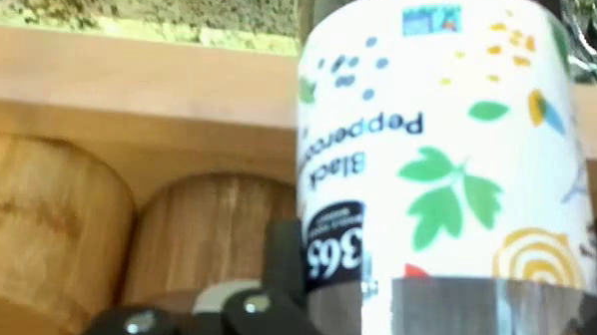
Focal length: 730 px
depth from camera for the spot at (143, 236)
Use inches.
about 11 in
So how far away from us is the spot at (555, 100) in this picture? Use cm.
about 15 cm
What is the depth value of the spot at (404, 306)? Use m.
about 0.12 m
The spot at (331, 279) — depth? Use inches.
about 5 in
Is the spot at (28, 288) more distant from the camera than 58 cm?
no
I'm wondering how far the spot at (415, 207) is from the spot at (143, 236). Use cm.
about 18 cm
